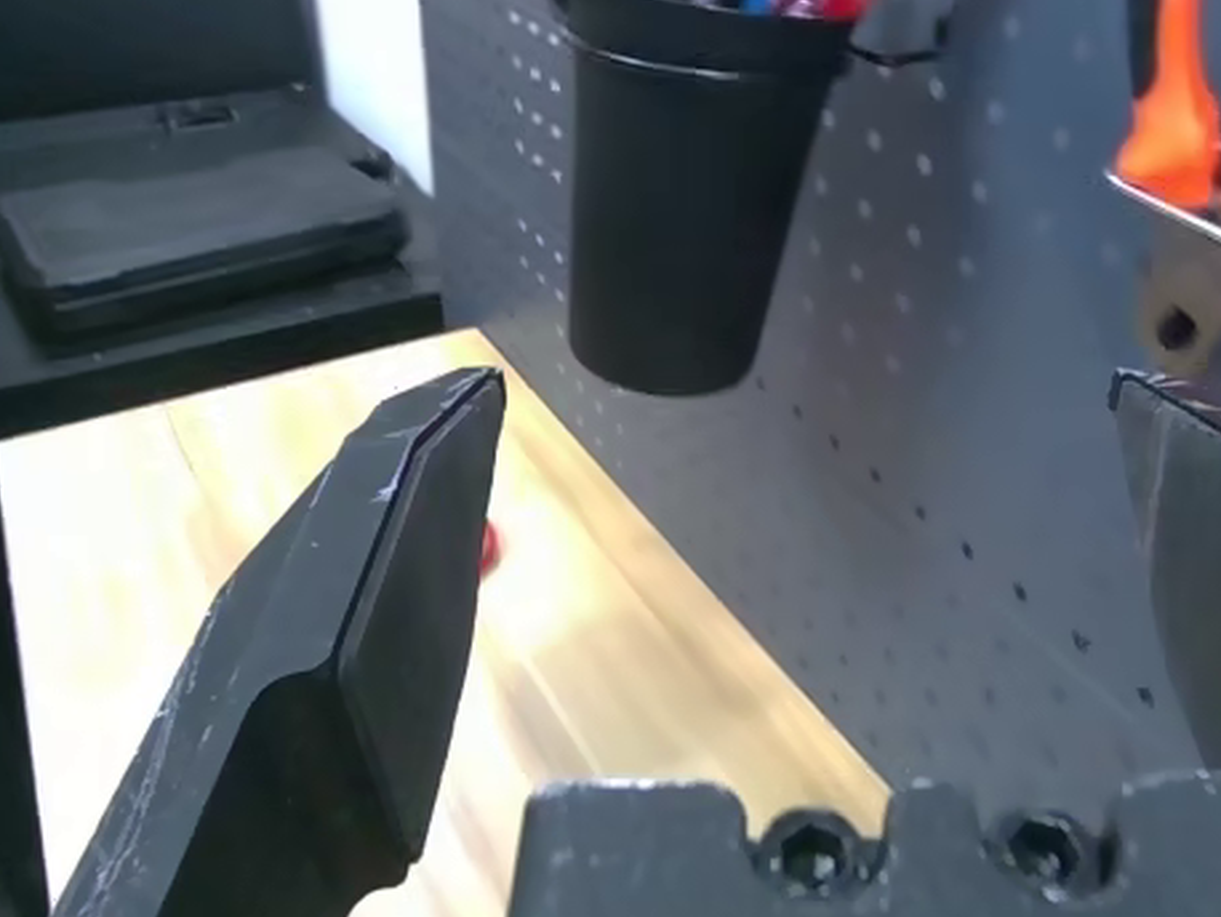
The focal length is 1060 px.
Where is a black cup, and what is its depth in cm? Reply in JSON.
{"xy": [699, 105], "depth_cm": 27.4}
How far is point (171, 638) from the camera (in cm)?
47.1
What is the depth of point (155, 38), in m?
1.31
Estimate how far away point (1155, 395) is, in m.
0.12
